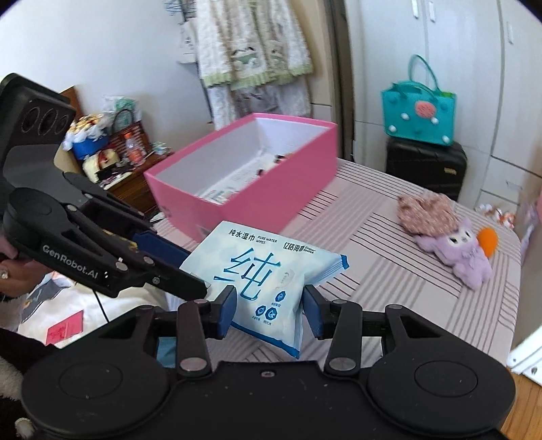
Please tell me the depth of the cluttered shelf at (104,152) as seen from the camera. 103.1 cm
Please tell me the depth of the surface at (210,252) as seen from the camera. 19.3 cm
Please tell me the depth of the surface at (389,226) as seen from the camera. 36.0 cm
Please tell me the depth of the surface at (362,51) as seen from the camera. 83.3 cm
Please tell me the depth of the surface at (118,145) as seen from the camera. 110.1 cm
